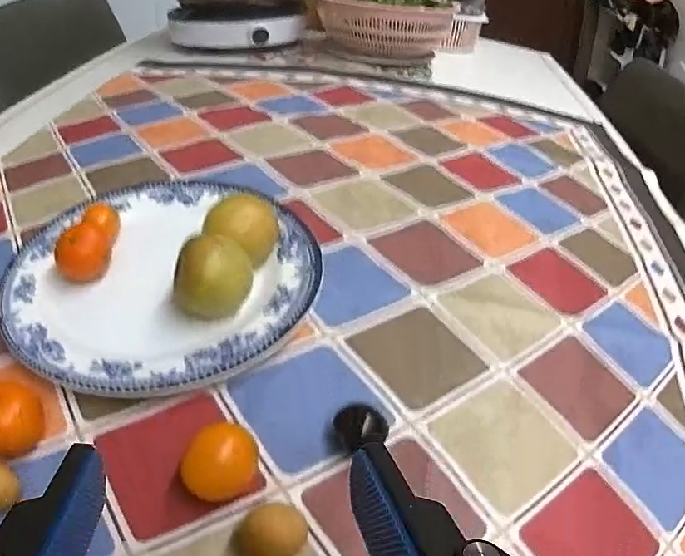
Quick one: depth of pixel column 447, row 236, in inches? 15.8 in
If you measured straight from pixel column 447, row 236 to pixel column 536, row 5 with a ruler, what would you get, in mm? 2204 mm
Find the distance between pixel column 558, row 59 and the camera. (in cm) 214.4 cm
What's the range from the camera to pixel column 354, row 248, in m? 0.374 m
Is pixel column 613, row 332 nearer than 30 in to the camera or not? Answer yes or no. yes
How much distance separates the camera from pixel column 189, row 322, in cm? 29.6 cm
